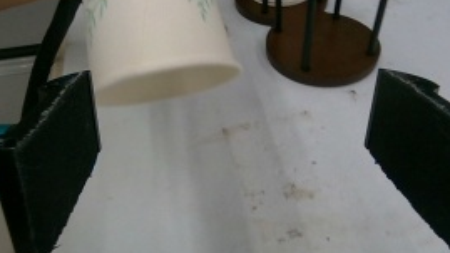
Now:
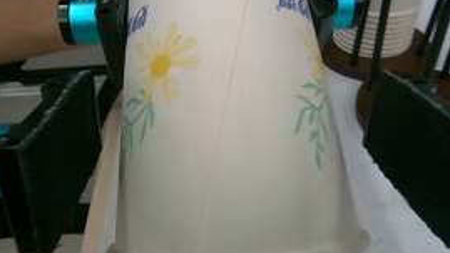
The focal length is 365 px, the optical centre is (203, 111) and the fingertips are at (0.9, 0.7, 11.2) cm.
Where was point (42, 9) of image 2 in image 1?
out of view
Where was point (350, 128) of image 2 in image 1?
[261, 64]
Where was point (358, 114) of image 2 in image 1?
[268, 55]
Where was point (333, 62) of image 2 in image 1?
[247, 11]
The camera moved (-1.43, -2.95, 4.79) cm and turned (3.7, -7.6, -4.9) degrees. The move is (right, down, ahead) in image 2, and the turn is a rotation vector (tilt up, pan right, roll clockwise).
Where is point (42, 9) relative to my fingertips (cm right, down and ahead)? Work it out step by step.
Same point in image 1: out of view, so can't triangulate
Depth ≈ 31.2 cm
Right of the camera ≈ -13.9 cm
Down from the camera ≈ -8.8 cm
Offset = (right, down, depth) - fingertips = (-13.9, -8.8, 31.2) - (0.9, 0.7, 11.2) = (-14.8, -9.5, 20.0) cm
If I closed now, would that point be between the fingertips? no
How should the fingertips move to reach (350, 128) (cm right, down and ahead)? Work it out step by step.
Same point in image 1: (261, 64)
Lens distortion: small
Without the rotation = (261, 64) rotated by (-3.7, 7.6, 4.9) degrees = (314, 94)
Disparity in x = 314 - 350 = -36 px
Pixels from centre = 314 - 203 = 111 px
Depth = (focal length · move right - pixels from centre · move ahead) / disparity = (365 · (-1.43) - 111 · 4.79) / (-36) = (-521.95 - 531.69) / (-36) = -1053.64 / (-36) = 29.3 cm
Right of the camera = (x - centre x) · depth / focal length = (350 - 203) · 29.3 / 365 = 11.8 cm
Down from the camera = (y - centre y) · depth / focal length = (128 - 111) · 29.3 / 365 = 1.4 cm
Offset = (right, down, depth) - fingertips = (11.8, 1.4, 29.3) - (0.9, 0.7, 11.2) = (10.9, 0.7, 18.1) cm
If I closed now, would that point be between the fingertips? no
